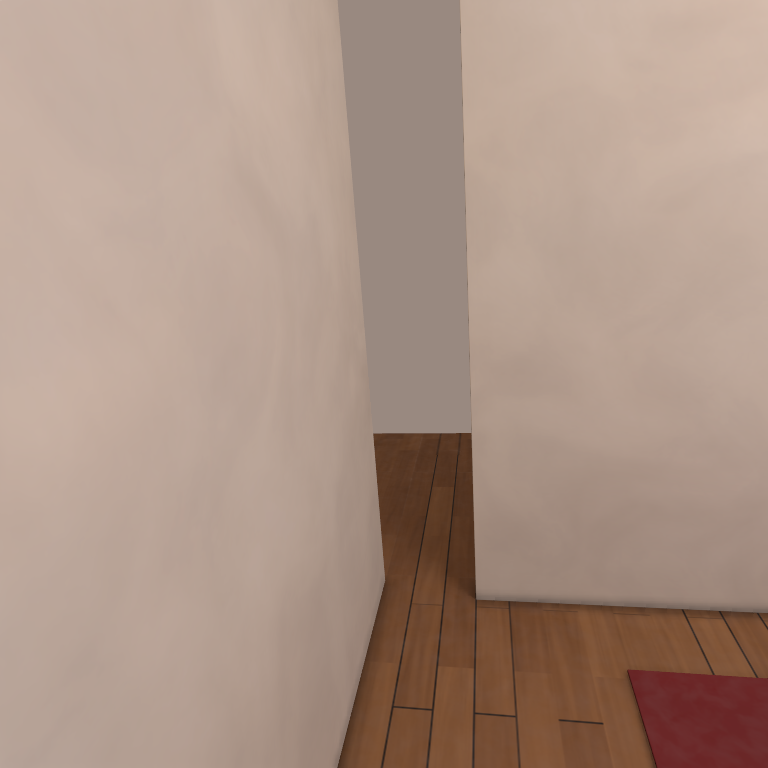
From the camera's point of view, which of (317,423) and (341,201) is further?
(341,201)

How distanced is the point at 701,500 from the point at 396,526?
0.972 m

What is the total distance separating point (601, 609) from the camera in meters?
1.552

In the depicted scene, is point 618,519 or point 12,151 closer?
point 12,151

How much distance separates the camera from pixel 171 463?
57.7 centimetres

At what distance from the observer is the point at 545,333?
1.368m

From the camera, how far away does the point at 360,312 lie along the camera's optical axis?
1462 mm

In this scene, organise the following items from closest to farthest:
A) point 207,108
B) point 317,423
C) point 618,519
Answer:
1. point 207,108
2. point 317,423
3. point 618,519

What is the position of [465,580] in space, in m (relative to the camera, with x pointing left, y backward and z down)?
(-0.241, -1.710, 0.581)

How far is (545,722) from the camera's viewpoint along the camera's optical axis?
1.234 metres

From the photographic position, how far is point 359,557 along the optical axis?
1400 mm

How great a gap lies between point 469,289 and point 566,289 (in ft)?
0.724

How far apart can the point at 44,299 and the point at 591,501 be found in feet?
4.475

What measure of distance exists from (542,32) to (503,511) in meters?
1.110

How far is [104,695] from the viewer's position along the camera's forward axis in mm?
471

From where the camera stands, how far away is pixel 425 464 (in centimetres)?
248.1

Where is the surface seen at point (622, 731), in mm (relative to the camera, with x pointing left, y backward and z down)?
(-495, -1201, 721)

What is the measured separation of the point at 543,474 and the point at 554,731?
0.565 metres

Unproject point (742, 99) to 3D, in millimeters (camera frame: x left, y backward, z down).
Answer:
(-721, -1163, -572)

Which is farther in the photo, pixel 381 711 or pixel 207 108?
pixel 381 711

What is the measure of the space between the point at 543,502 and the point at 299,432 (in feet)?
2.626

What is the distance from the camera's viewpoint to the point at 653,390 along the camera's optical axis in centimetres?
136.8

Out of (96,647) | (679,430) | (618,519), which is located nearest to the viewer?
(96,647)
